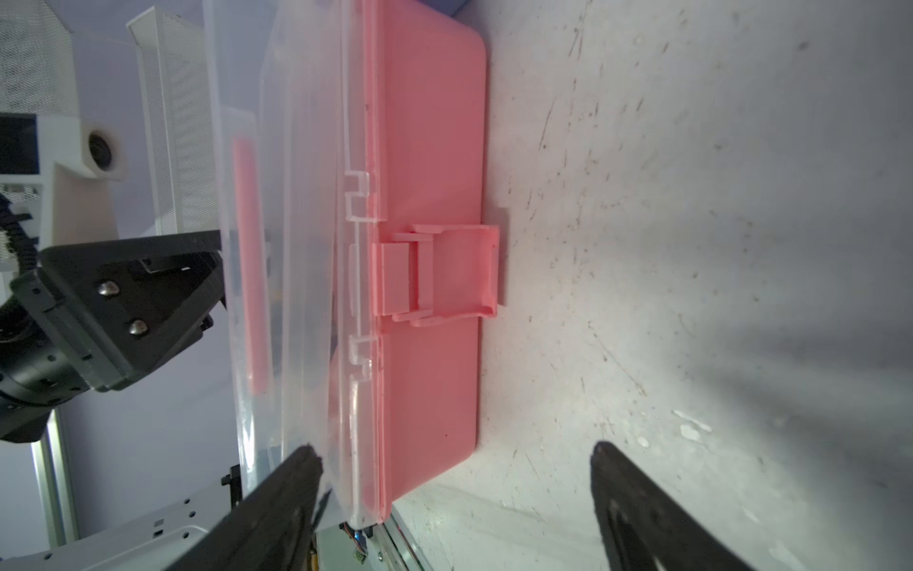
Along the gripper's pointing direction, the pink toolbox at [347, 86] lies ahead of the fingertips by 8 cm.
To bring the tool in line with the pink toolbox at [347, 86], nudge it left.
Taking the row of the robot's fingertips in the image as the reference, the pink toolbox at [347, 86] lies above it.
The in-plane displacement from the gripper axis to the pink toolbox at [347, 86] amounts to 4 cm to the left and 10 cm up.
